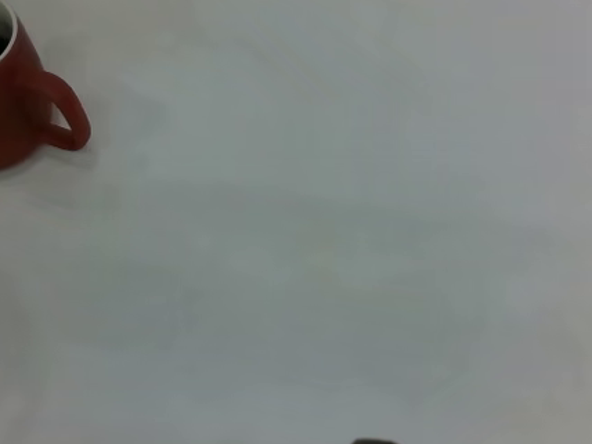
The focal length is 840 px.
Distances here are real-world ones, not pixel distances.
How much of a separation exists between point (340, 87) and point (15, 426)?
1.058 ft

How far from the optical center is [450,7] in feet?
2.181

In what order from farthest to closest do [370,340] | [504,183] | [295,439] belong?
[504,183], [370,340], [295,439]

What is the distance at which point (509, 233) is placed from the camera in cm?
55.7

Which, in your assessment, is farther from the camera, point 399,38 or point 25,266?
point 399,38

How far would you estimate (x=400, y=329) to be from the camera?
0.514 metres

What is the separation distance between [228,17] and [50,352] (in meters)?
0.295

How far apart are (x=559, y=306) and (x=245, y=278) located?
0.194m

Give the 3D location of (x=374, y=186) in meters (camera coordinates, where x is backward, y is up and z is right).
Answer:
(-0.571, 0.024, 0.052)

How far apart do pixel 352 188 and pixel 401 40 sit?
14.1cm

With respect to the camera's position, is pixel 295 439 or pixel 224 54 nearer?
pixel 295 439

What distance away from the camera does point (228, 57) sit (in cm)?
62.4

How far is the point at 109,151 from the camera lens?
1.876ft

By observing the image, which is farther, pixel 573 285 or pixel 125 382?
pixel 573 285

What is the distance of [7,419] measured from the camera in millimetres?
466

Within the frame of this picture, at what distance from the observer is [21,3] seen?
2.099 ft

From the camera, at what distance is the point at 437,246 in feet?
1.797

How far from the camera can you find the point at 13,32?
20.18 inches

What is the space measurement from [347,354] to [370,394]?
2.8 centimetres

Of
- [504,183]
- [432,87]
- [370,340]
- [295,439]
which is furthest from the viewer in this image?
[432,87]

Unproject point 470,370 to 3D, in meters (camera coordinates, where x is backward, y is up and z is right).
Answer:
(-0.503, -0.088, 0.103)

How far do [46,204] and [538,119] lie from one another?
1.128 ft

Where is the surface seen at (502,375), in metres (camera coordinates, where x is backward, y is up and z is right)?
(-0.503, -0.091, 0.121)
